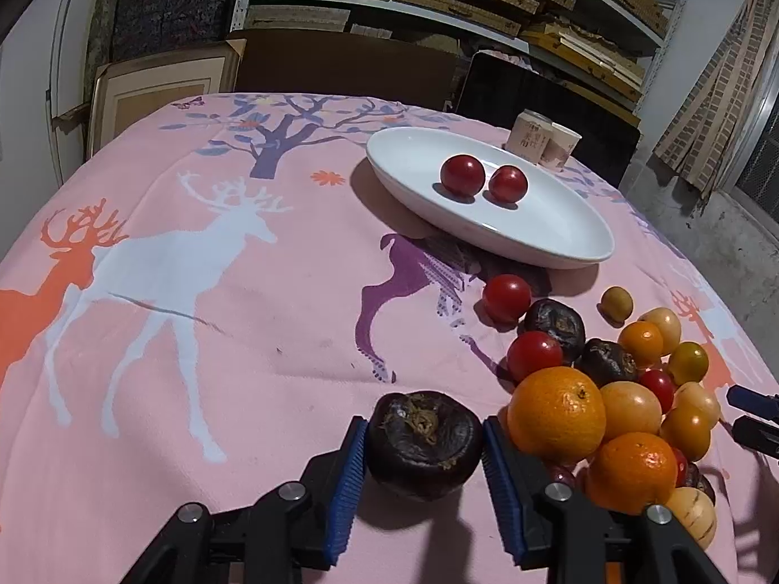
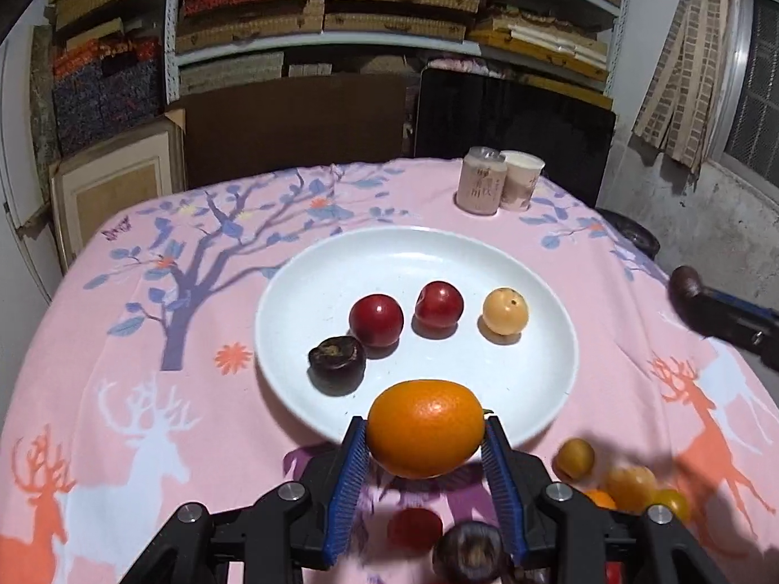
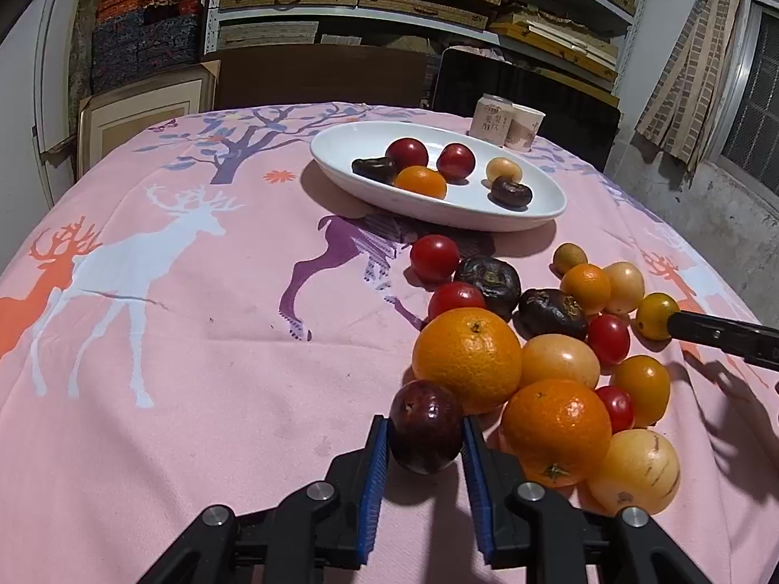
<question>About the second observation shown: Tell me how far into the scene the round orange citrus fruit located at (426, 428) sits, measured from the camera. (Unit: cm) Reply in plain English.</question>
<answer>It's roughly 10.3 centimeters from the lens.</answer>
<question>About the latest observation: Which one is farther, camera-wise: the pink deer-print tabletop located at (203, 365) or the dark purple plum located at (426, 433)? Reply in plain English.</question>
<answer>Farther: the pink deer-print tabletop</answer>
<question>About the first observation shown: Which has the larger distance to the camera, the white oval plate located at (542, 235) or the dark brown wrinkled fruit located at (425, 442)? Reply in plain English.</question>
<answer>The white oval plate lies farther out.</answer>
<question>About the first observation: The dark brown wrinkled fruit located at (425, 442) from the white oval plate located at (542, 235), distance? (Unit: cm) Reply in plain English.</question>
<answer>About 26.5 centimeters.</answer>
